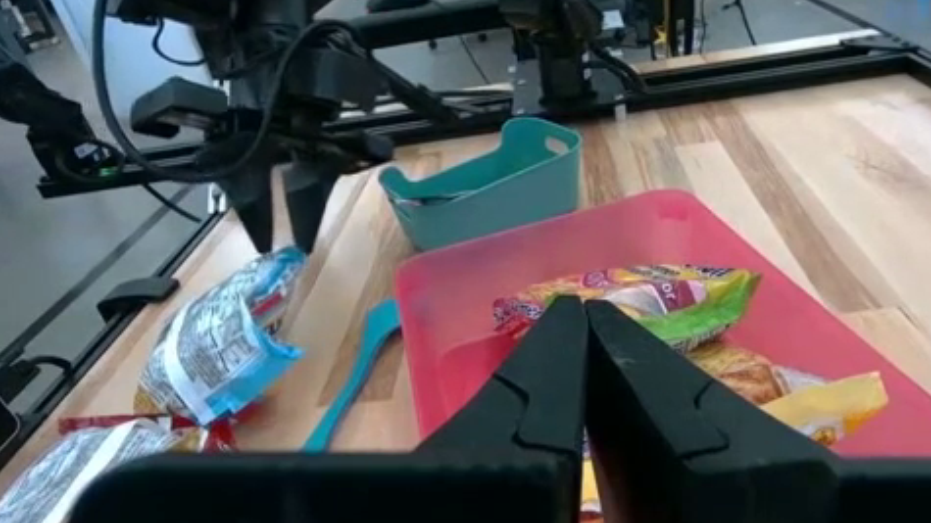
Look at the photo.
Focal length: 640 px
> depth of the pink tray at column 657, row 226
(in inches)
16.0 in
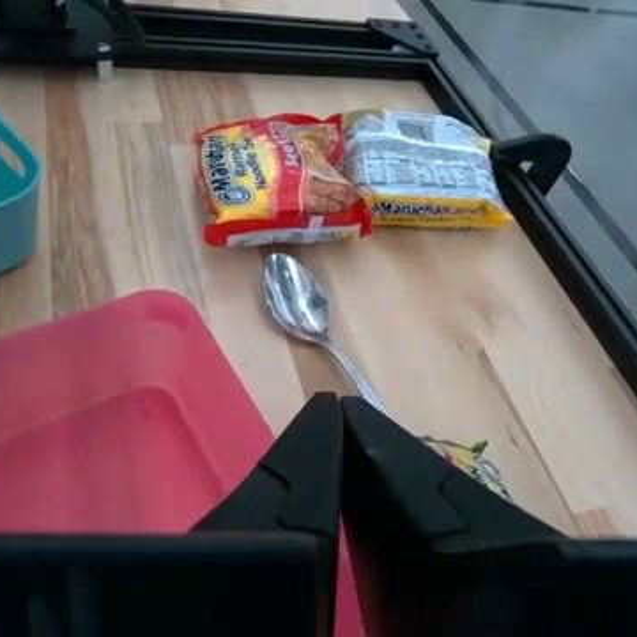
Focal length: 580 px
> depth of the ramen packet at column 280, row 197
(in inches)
14.5 in
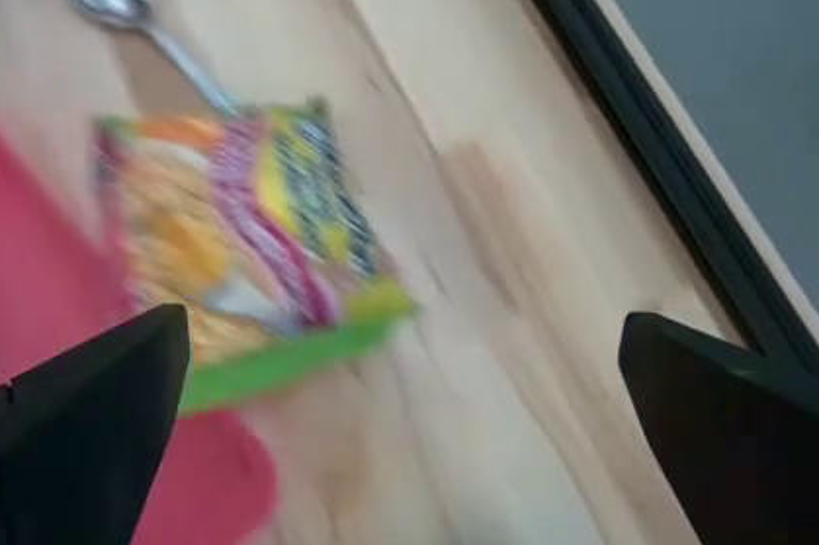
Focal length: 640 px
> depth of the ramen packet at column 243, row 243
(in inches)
9.5 in
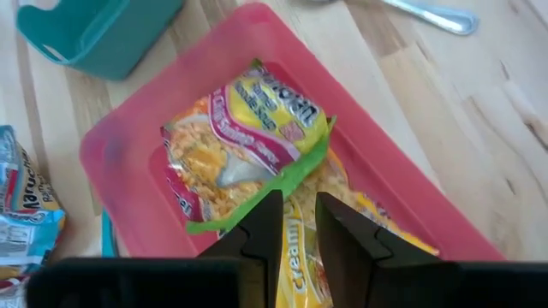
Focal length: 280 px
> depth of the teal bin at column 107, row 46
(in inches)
10.0 in
